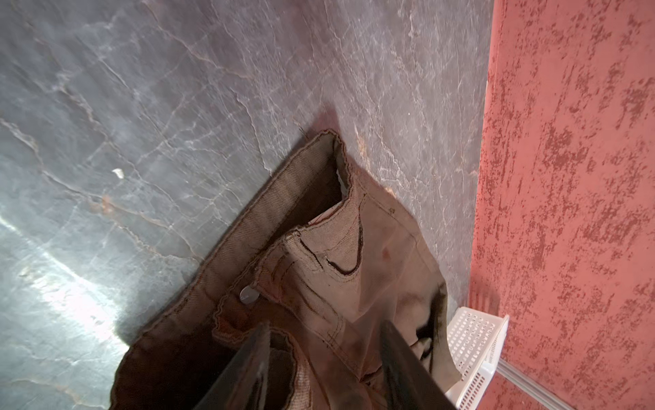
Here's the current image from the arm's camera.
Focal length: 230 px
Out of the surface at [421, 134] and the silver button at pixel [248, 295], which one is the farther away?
the surface at [421, 134]
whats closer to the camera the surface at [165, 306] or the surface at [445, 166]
the surface at [165, 306]
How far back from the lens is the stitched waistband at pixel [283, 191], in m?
approx. 0.200 m
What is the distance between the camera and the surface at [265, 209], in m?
approx. 0.194 m
